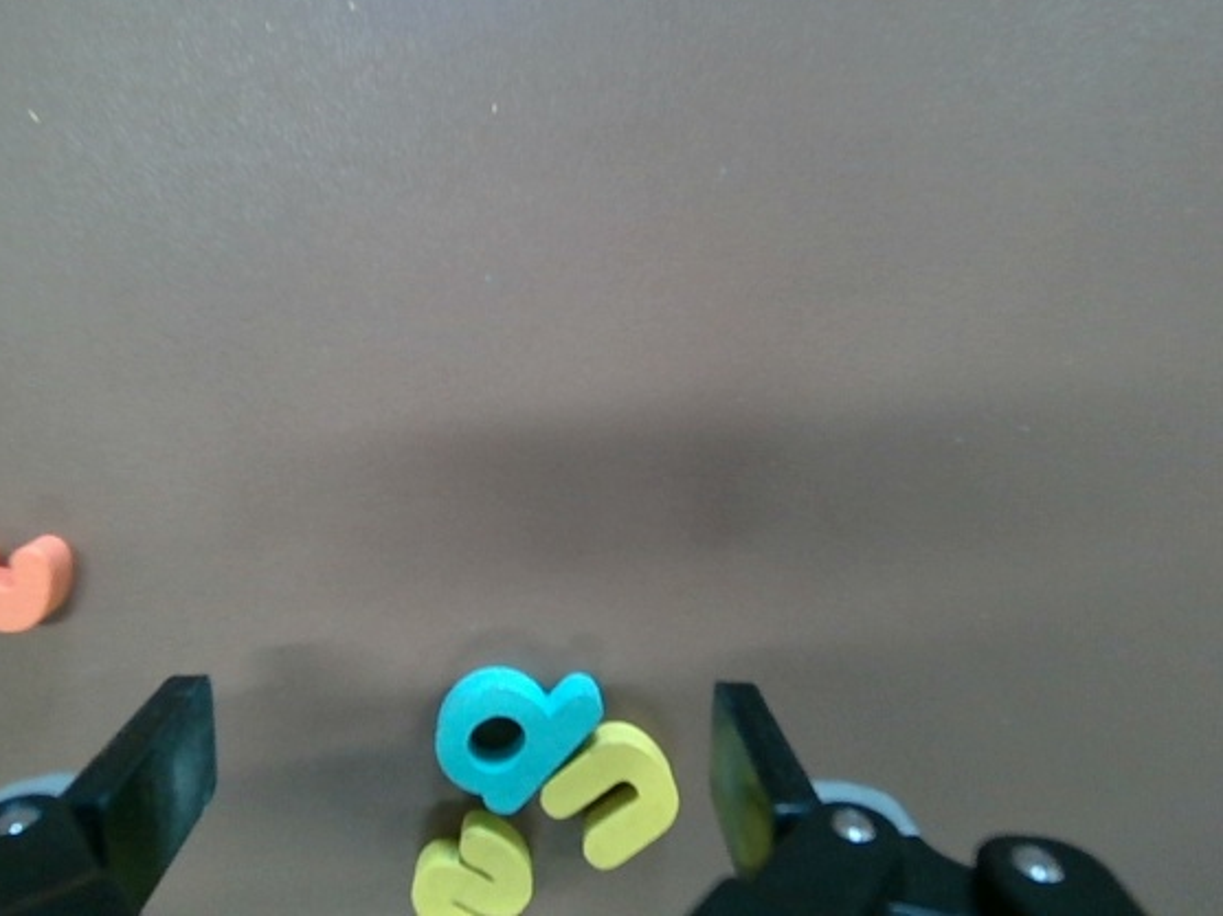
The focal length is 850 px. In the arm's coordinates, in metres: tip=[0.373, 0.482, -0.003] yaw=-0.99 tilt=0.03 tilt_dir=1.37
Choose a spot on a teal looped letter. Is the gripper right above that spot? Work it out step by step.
Teal looped letter: pixel (514, 734)
Spot straight below the gripper: (470, 701)
Gap right in the image ≈ 0.008 m
Gap up in the image ≈ -0.009 m
Image right, in the arm's axes = (cos(yaw), sin(yaw)) = (cos(-0.99), sin(-0.99)) = (0.549, -0.836)
Image up, in the arm's axes = (-sin(yaw), cos(yaw)) = (0.836, 0.549)
Move = gap right × image right + gap up × image up = 0.008 × (0.549, -0.836) + (-0.009) × (0.836, 0.549) = (-0.003, -0.012) m
Goal = tip + move = (0.373, 0.482) + (-0.003, -0.012) = (0.370, 0.470) m
Length of the move = √((-0.003)² + (-0.012)²) = 0.012 m
Lined up (within 0.02 m)? 0.012 < 0.02, so yes
